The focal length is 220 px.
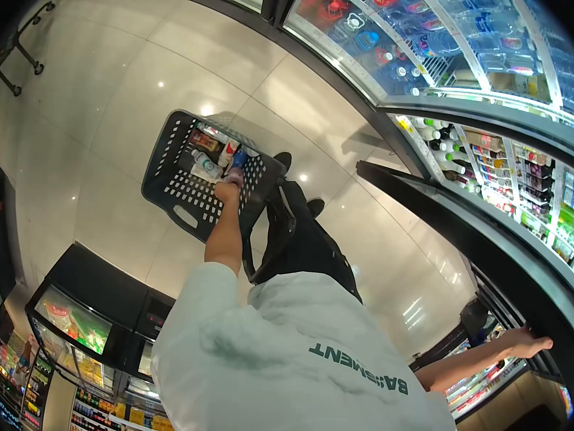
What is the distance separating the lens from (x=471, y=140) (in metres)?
0.748

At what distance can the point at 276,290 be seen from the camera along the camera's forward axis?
1.568ft

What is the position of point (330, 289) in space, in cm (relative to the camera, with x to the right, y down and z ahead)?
(9.5, 15.8, 45.1)

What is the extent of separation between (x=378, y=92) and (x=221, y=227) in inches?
36.30

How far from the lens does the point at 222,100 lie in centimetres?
116.2

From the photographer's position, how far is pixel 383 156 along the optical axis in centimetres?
149.1

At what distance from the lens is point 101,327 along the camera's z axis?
1210mm

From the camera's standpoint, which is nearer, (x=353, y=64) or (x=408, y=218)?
(x=353, y=64)

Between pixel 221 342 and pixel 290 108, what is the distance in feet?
4.254

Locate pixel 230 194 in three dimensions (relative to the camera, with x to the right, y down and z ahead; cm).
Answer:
(-16.9, -6.5, 64.7)

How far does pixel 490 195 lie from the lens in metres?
0.922

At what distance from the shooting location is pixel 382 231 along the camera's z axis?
5.984 feet

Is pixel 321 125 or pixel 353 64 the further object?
pixel 321 125

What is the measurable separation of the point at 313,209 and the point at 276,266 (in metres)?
1.081

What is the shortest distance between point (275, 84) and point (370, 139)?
2.513 ft

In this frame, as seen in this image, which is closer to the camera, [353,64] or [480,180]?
[353,64]

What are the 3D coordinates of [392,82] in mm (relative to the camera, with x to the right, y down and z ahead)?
(530, -679, 871)

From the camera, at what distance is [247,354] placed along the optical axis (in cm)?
17.9

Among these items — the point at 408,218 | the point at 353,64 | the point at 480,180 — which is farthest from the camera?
the point at 408,218

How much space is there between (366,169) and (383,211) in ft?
2.473

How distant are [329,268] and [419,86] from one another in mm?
936

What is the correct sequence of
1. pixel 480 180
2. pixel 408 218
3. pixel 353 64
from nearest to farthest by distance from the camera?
pixel 353 64 < pixel 480 180 < pixel 408 218

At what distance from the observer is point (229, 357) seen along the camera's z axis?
0.555 feet
